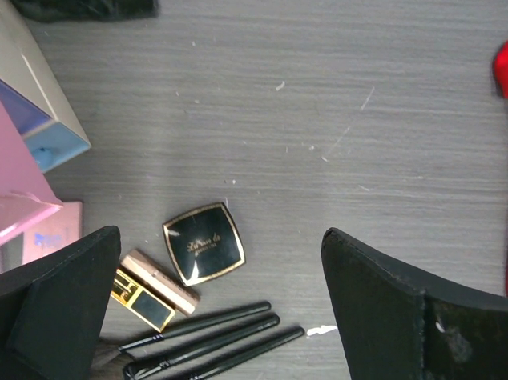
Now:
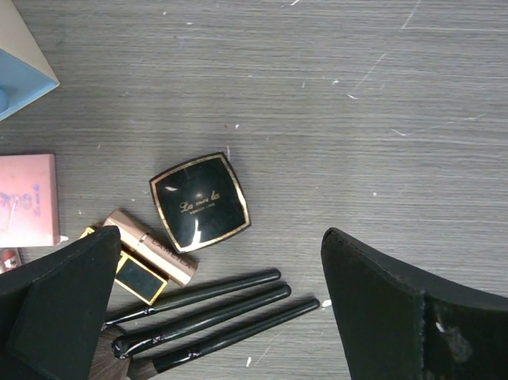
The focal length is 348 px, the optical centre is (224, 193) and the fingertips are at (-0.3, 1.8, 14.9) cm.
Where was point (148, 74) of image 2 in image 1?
[163, 139]
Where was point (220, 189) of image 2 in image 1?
[221, 232]
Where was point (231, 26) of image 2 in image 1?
[229, 104]
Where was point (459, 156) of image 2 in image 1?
[413, 207]
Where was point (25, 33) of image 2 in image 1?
[67, 106]
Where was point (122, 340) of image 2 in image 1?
[132, 366]
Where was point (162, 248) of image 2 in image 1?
[171, 282]
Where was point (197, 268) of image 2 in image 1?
[200, 300]
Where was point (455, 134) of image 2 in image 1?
[408, 189]
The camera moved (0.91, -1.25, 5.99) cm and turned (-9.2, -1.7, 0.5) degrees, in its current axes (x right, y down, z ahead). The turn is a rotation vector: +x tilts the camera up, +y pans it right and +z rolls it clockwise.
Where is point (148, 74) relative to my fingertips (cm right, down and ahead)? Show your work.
Same point in image 1: (163, 139)
Lens distortion: small
Corrected for the turn = (163, 139) rotated by (9.2, 1.7, -0.5) degrees = (171, 81)
Disparity in x = 171 − 148 = 23 px
Pixels from centre = 171 − 224 = -53 px
Depth = (focal length × move right − pixels from centre × move ahead) ÷ disparity = (348 × 0.91 − (-53) × 5.99) ÷ 23 = (316.68 − (-317.47)) ÷ 23 = 634.15 ÷ 23 = 27.6 cm
Right of the camera = (x − centre x) × depth ÷ focal length = (148 − 224) × 27.6 ÷ 348 = -6.0 cm
Down from the camera = (y − centre y) × depth ÷ focal length = (74 − 193) × 27.6 ÷ 348 = -9.4 cm
From the fingertips = (right, down, depth) − fingertips = (-6.0, -9.4, 27.6) − (-0.3, 1.8, 14.9) = (-5.7, -11.2, 12.7) cm
Between the fingers? no
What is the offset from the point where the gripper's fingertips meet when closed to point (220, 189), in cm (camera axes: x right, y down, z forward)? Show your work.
Same point in image 1: (221, 232)
Lens distortion: small
Corrected for the turn = (221, 232) rotated by (9.2, 1.7, -0.5) degrees = (231, 176)
Disparity in y = 176 − 189 = -13 px
Pixels from centre = 176 − 193 = -17 px
Depth = (focal length × move down − pixels from centre × move ahead) ÷ disparity = (348 × (-1.25) − (-17) × 5.99) ÷ (-13) = (-435 − (-101.83)) ÷ (-13) = -333.17 ÷ (-13) = 25.6 cm
Right of the camera = (x − centre x) × depth ÷ focal length = (220 − 224) × 25.6 ÷ 348 = -0.3 cm
Down from the camera = (y − centre y) × depth ÷ focal length = (189 − 193) × 25.6 ÷ 348 = -0.3 cm
From the fingertips = (right, down, depth) − fingertips = (-0.3, -0.3, 25.6) − (-0.3, 1.8, 14.9) = (0.0, -2.1, 10.7) cm
Between the fingers? no
